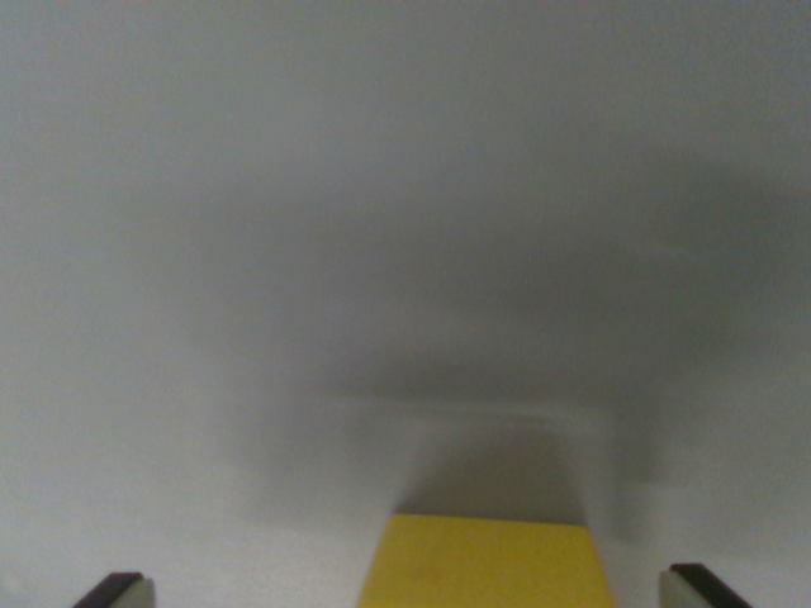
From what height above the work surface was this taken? 16.3 centimeters.
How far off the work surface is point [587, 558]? 1.6 centimeters.
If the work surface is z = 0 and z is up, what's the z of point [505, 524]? 0.0 centimeters.
